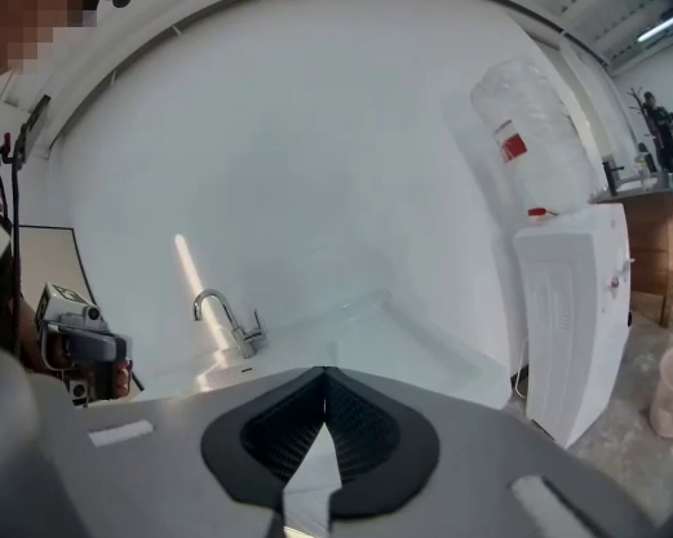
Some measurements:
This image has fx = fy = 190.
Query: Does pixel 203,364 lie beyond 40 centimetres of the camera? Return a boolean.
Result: True
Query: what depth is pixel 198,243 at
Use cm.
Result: 65.1 centimetres
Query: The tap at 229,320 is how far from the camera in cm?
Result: 59.3 centimetres
